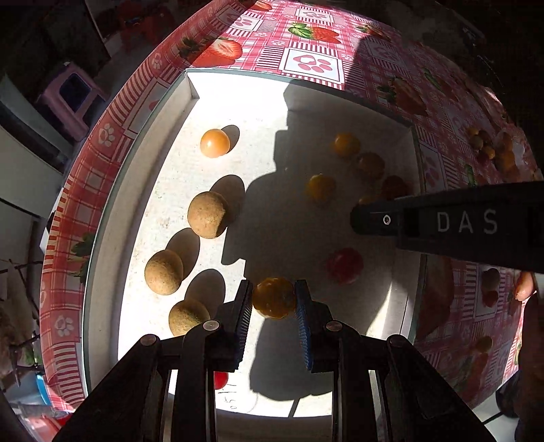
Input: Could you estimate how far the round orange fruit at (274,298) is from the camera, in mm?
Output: 105
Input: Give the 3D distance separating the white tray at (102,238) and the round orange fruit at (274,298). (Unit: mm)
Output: 112
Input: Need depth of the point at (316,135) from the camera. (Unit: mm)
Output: 159
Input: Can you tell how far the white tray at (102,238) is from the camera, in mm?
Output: 99
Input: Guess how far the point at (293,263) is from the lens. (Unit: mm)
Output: 134
